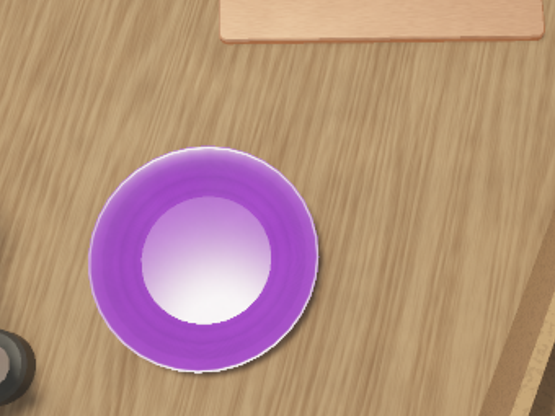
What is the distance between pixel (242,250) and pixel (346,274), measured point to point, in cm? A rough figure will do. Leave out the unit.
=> 11
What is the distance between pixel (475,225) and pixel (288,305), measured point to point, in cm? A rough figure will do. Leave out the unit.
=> 21
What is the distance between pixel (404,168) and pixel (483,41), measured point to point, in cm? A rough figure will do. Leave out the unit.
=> 17
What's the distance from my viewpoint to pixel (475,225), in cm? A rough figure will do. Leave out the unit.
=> 91
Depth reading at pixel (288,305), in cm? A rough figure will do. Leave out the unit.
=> 89
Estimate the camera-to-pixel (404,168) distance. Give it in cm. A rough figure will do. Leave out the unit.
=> 93
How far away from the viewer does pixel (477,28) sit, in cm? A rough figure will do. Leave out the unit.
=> 95
